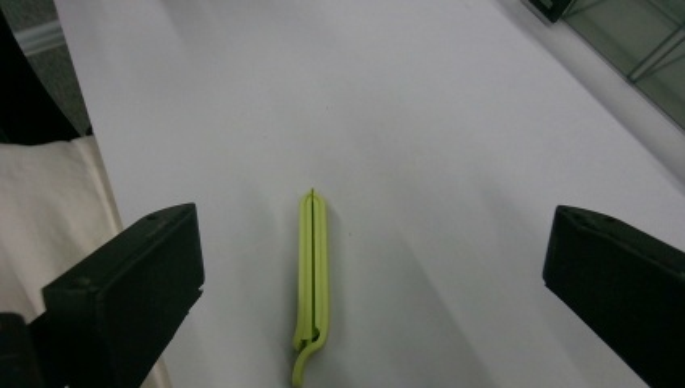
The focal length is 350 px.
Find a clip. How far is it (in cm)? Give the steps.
Location: (312, 274)
Endpoints: (309, 358), (317, 192)
Size in pixels = sqrt((317 - 309)^2 + (358 - 192)^2) = 166 px
True size: about 5.8 cm
Depth = focal length * true size / size in pixels = 350 * 5.8 / 166 = 12.2 cm
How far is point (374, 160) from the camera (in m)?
0.154
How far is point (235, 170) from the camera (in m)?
0.152
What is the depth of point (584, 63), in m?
0.175
